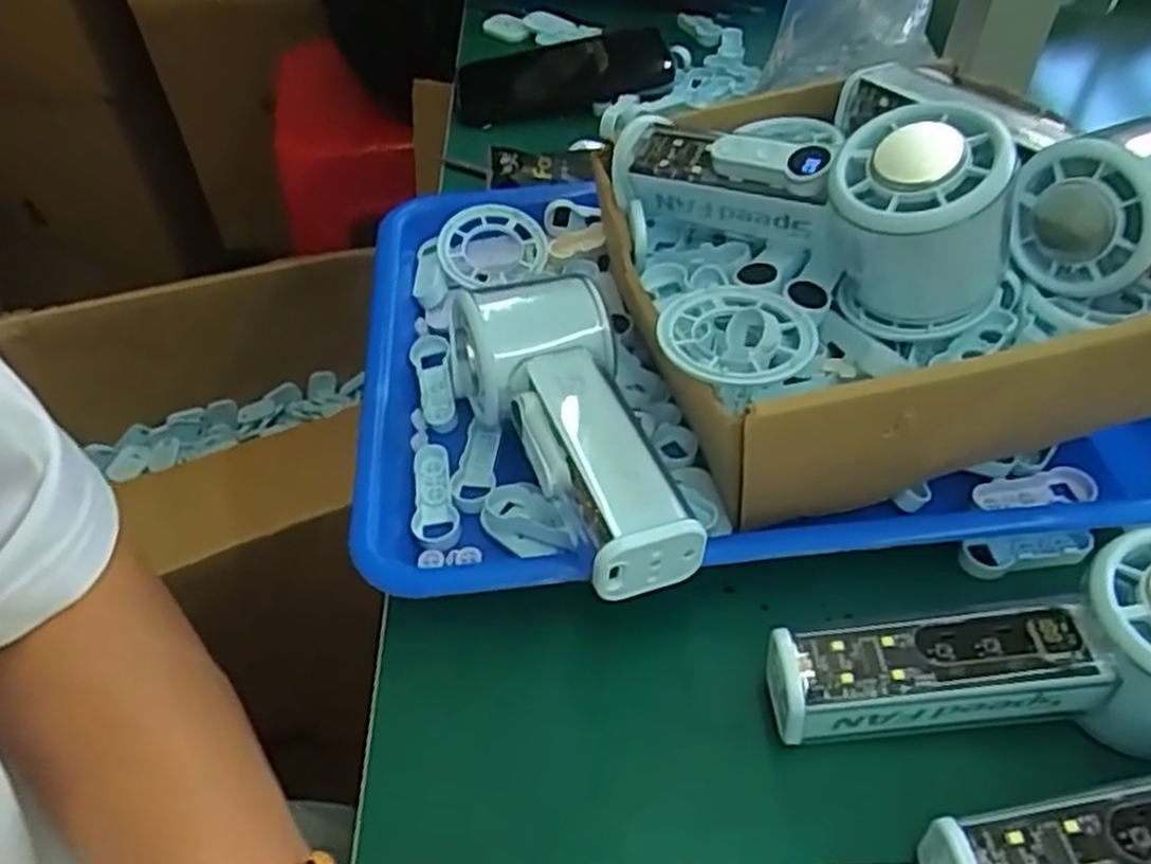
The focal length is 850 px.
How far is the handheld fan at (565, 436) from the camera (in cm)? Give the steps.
Endpoints: (499, 287), (637, 597)
True size ≈ 13.6 cm
Size in the image = √((637 - 499)² + (597 - 287)²) = 339 px
Depth = focal length × true size / size in the image = 850 × 13.6 / 339 = 34.1 cm
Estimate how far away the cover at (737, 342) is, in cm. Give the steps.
Endpoints: (657, 335), (819, 335)
True size ≈ 6.1 cm
Size in the image = 819 - 657 = 162 px
Depth = focal length × true size / size in the image = 850 × 6.1 / 162 = 32.0 cm
